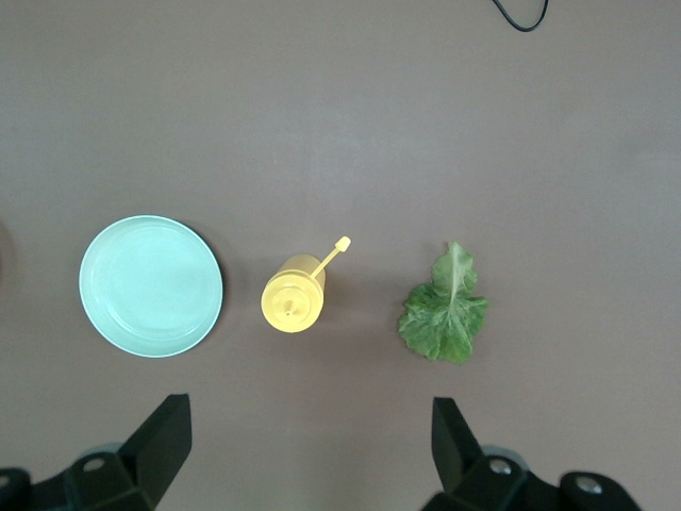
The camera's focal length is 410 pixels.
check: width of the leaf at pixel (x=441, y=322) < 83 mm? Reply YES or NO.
NO

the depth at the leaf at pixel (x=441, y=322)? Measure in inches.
22.5 in

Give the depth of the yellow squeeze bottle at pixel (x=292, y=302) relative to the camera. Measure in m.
0.411 m

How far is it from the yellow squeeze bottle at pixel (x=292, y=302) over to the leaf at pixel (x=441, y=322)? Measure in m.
0.251 m

